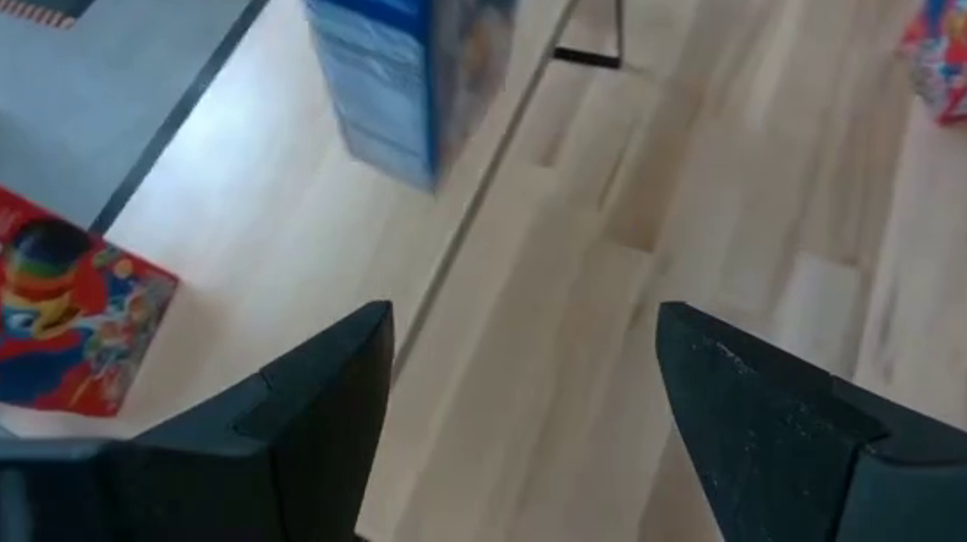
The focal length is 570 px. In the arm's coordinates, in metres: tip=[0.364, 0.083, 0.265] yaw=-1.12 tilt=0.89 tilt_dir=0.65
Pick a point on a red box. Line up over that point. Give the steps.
Red box: at (41, 303)
Where the gripper would land: (611, 479)
Gap right in the picture: about -0.206 m
Gap up in the picture: about 0.049 m
Picture right, in the arm's axes = (cos(yaw), sin(yaw)) = (cos(-1.12), sin(-1.12)) = (0.436, -0.900)
Picture up, in the arm's axes = (-sin(yaw), cos(yaw)) = (0.900, 0.436)
Move = gap right * picture right + gap up * picture up = -0.206 * (0.436, -0.900) + 0.049 * (0.900, 0.436) = (-0.046, 0.207) m
Goal = tip + move = (0.364, 0.083) + (-0.046, 0.207) = (0.318, 0.290) m
Distance to move = sqrt((-0.046)^2 + 0.207^2) = 0.212 m
Lined up to begin with (within 0.02 m)? 0.212 >= 0.02, so no
